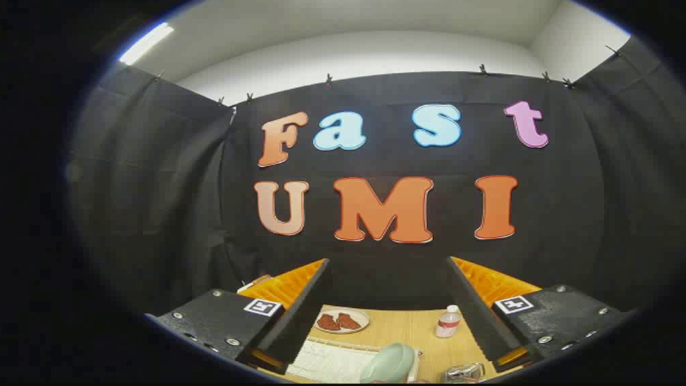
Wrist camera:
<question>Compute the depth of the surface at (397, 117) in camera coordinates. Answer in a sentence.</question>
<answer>It's 73.4 centimeters away.</answer>
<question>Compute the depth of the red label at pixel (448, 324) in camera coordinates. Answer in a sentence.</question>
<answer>It's 40.9 centimeters away.</answer>
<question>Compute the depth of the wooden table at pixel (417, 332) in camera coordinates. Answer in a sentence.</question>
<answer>It's 49.4 centimeters away.</answer>
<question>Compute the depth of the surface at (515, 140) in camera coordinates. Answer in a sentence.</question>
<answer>It's 58.8 centimeters away.</answer>
